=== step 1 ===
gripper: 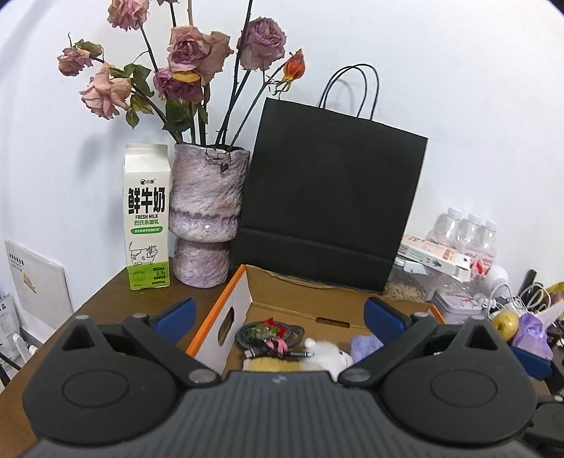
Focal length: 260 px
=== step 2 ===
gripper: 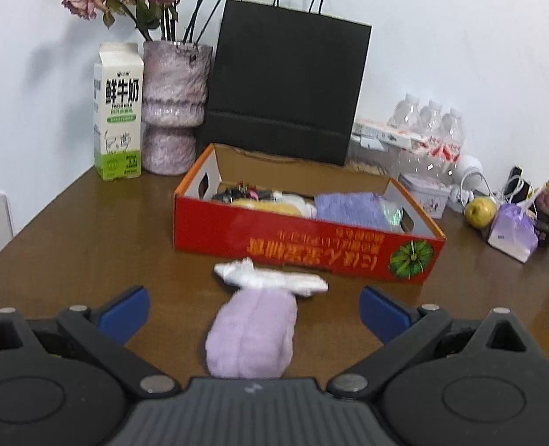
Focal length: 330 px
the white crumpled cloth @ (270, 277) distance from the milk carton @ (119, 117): 37.1 cm
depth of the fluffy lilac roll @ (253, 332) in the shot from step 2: 21.9 cm
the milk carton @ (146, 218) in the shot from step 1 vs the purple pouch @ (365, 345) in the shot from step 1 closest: the purple pouch
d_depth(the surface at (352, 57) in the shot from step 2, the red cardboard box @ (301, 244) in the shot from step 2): 12.2 cm
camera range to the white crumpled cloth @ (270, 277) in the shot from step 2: 30.8 cm
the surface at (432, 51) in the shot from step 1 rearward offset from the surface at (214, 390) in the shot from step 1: 32.0 cm
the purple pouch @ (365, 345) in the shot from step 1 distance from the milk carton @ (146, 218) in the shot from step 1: 35.8 cm
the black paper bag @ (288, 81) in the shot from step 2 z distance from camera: 51.2 cm
